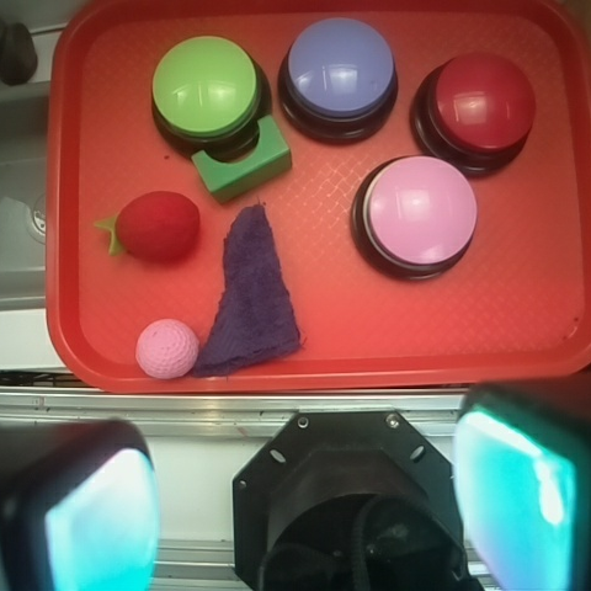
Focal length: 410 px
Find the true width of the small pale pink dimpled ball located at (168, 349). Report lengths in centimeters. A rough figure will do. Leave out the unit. 4
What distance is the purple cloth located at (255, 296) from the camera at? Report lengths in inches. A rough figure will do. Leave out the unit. 11
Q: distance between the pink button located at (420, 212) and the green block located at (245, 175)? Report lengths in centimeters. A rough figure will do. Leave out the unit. 12
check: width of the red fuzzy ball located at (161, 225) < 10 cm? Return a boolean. true
